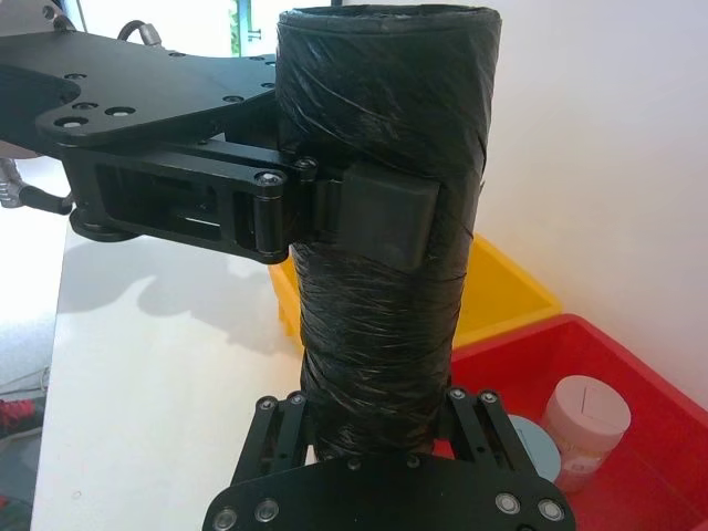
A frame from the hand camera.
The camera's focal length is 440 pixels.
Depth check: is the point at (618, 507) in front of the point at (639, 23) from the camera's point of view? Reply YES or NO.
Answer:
YES.
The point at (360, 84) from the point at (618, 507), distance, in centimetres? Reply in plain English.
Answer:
Looks like 37.6 cm.
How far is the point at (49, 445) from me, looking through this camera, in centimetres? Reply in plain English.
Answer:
Around 30.9 cm.
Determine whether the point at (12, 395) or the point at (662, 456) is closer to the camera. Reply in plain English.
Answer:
The nearer one is the point at (662, 456).
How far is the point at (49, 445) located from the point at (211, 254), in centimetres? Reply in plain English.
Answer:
About 24.0 cm.
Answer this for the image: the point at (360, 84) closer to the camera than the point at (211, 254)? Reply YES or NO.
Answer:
YES.
